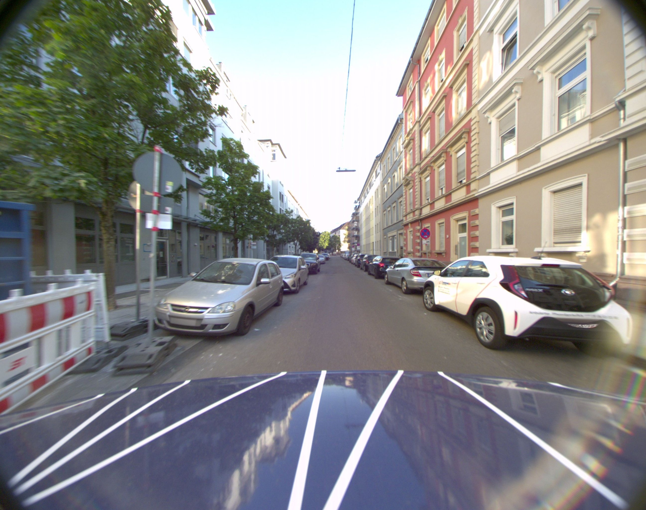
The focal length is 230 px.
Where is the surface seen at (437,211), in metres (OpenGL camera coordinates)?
(7.37, 2.99, -14.80)

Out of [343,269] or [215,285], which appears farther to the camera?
[343,269]

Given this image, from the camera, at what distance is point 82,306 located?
2951 mm

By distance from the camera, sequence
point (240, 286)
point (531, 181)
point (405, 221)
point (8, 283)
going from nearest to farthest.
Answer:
1. point (8, 283)
2. point (240, 286)
3. point (531, 181)
4. point (405, 221)

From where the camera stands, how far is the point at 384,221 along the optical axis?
31686 millimetres

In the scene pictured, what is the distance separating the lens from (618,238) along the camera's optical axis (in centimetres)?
544

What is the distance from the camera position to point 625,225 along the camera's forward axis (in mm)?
5284

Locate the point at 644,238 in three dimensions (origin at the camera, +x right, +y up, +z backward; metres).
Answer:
(6.87, 0.40, -4.86)

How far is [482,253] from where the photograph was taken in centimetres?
1068

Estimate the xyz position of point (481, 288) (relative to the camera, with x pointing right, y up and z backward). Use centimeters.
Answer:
(270, -53, -389)

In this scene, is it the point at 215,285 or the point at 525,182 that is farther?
the point at 525,182

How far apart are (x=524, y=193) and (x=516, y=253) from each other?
2.18m

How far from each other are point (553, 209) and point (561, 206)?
0.21 metres

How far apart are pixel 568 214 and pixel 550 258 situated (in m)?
1.40

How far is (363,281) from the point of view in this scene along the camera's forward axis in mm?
13247

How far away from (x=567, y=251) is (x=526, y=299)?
5349 mm

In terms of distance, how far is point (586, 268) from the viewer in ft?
20.5

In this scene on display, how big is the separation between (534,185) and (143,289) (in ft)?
36.8

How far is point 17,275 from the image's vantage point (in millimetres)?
2787

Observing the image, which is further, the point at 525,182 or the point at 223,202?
the point at 223,202

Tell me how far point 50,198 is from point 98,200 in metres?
1.36

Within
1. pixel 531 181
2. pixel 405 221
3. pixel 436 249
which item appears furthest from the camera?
pixel 405 221

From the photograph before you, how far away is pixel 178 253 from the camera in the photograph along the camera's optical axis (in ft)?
53.0
